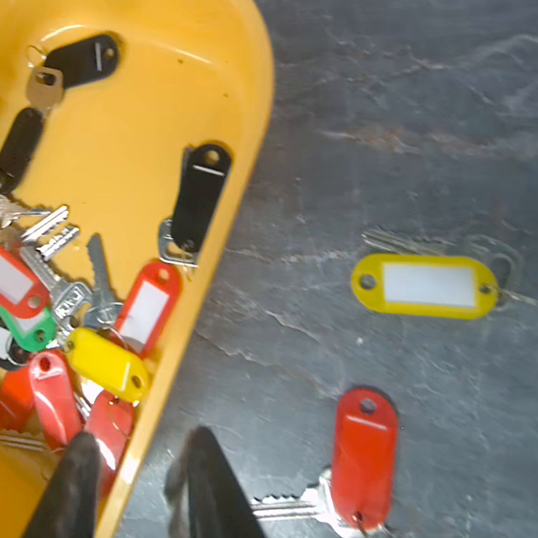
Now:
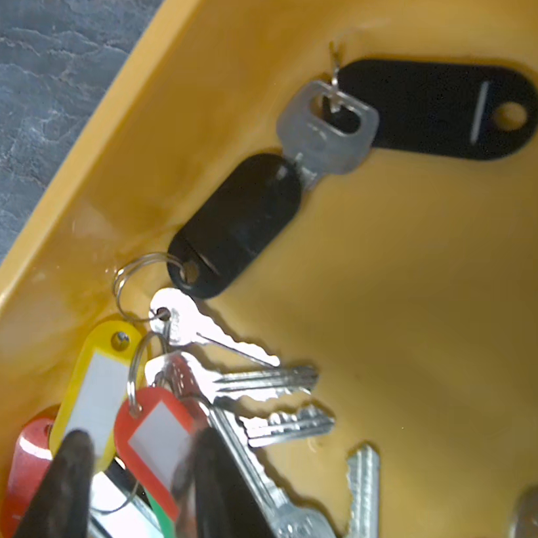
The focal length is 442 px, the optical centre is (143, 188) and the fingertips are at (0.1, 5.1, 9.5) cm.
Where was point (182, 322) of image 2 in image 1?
[5, 211]
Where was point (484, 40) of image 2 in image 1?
[96, 25]
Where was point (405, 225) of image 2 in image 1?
[87, 120]
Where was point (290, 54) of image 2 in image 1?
[19, 57]
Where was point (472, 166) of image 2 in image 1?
[103, 82]
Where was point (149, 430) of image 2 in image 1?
out of view
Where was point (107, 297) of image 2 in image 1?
out of view
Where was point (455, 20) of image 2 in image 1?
[85, 20]
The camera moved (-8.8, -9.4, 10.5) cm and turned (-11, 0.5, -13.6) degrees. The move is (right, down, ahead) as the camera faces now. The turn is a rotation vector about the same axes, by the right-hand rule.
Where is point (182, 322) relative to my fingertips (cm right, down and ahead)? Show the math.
In image 1: (5, 211)
Lens distortion: small
With the camera's turn undone = (5, 211) rotated by (11, -0.5, 13.6) degrees = (7, 92)
Parallax in y = 92 - 322 = -230 px
Pixels from centre = 92 - 188 = -96 px
Depth = (focal length · move down - pixels from centre · move ahead) / parallax = (442 · (-9.4) - (-96) · 10.5) / (-230) = (-4154.8 - (-1008)) / (-230) = -3146.8 / (-230) = 13.7 cm
Right of the camera ≈ 1.2 cm
Down from the camera ≈ 3.9 cm
Offset = (right, down, depth) - fingertips = (1.2, 3.9, 13.7) - (0.1, 5.1, 9.5) = (1.1, -1.2, 4.2) cm
Between the fingers? no
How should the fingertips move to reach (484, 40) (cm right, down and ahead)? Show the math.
In image 1: (96, 25)
Lens distortion: small
With the camera's turn undone = (96, 25) rotated by (11, -0.5, 13.6) degrees = (142, -87)
Parallax in x = 142 - 484 = -342 px
Pixels from centre = 142 - 143 = -1 px
Depth = (focal length · move right - pixels from centre · move ahead) / parallax = (442 · (-8.8) - (-1) · 10.5) / (-342) = (-3889.6 - (-10.5)) / (-342) = -3879.1 / (-342) = 11.3 cm
Right of the camera ≈ 8.8 cm
Down from the camera ≈ -3.5 cm
Offset = (right, down, depth) - fingertips = (8.8, -3.5, 11.3) - (0.1, 5.1, 9.5) = (8.7, -8.6, 1.8) cm
Between the fingers? no
